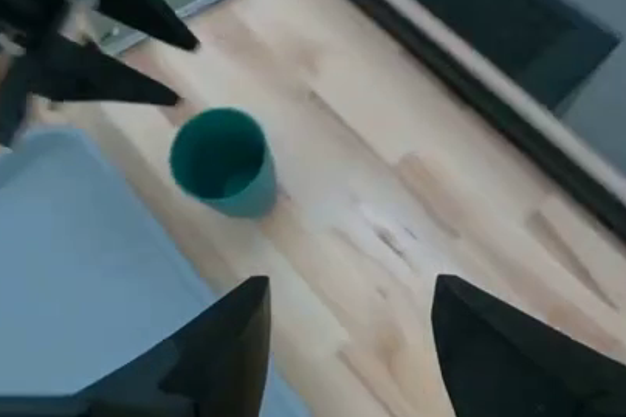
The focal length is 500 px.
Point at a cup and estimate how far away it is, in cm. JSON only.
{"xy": [222, 163], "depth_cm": 47.9}
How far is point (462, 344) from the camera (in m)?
0.087
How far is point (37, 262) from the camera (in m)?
0.509
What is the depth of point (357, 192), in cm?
48.6
